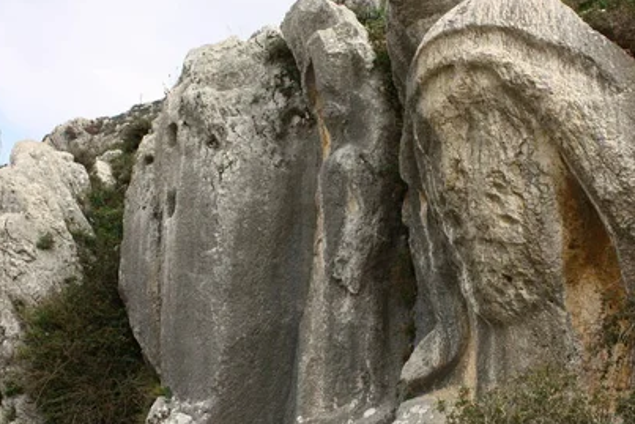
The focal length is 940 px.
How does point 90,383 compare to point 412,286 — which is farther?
point 90,383

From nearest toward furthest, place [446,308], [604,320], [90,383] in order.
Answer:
1. [604,320]
2. [446,308]
3. [90,383]

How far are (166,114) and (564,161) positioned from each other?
6665 mm

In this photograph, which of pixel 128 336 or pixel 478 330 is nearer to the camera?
pixel 478 330

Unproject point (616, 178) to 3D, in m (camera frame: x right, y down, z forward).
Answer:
(2.57, -0.28, 8.01)

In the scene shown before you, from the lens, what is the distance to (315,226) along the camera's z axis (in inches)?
471

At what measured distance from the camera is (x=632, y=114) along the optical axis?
8.29 metres

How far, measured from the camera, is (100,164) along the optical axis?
17.8 m

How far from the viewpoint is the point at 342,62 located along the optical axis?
11336mm

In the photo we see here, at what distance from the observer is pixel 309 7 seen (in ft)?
39.6

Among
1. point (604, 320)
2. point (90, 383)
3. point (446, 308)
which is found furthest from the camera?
point (90, 383)

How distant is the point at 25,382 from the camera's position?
13.5 meters

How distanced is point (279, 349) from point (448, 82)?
14.5 feet

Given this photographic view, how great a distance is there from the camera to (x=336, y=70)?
11.3 m

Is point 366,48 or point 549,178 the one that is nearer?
point 549,178

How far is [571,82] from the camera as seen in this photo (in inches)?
328

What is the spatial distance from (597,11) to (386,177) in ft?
9.99

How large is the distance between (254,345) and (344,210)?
6.72ft

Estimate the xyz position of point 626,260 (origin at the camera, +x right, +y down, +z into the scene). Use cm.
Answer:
(267, 42, 805)

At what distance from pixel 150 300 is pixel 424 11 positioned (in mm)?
5735

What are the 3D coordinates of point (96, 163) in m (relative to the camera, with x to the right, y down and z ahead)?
(-4.14, -0.92, 17.92)

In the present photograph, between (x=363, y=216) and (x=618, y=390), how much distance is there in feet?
13.2

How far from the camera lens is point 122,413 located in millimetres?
13523
